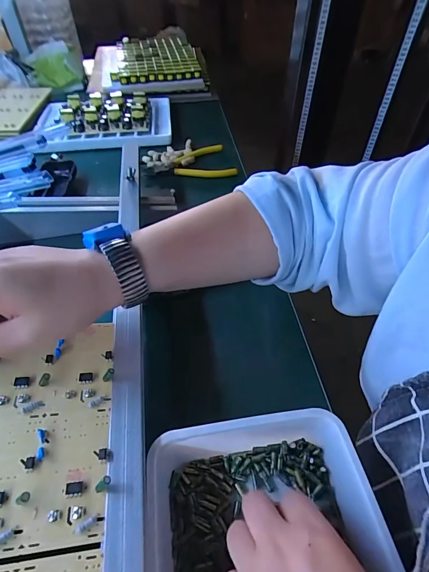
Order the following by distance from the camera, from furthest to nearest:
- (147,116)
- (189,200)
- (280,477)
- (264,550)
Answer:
(147,116) > (189,200) > (280,477) > (264,550)

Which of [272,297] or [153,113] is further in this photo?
[153,113]

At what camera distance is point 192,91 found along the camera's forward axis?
78.0cm

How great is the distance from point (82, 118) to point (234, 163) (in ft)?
1.040

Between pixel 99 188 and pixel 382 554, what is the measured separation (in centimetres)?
54.8

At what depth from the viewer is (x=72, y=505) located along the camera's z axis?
199 millimetres

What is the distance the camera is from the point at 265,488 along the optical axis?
26.3 centimetres

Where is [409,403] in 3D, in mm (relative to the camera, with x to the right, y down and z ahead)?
(135, 82, 235)

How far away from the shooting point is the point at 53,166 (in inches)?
21.55

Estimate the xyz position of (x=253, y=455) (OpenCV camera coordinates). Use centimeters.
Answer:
(3.1, 13.6, 27.2)

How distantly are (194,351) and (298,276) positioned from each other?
0.474 feet

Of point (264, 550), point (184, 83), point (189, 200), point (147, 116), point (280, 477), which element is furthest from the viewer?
point (184, 83)

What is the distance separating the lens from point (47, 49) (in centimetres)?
82.8

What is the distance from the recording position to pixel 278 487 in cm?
26.3

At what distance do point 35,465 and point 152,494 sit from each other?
7.5 centimetres

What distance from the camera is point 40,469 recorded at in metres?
0.209

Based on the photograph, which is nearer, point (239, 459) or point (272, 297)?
point (239, 459)

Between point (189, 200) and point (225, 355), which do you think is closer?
point (225, 355)

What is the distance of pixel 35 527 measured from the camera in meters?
0.191

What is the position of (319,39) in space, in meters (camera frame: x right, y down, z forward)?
(0.248, -0.586, 0.809)

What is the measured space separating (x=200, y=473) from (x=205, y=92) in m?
0.783

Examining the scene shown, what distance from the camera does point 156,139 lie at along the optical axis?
624 mm
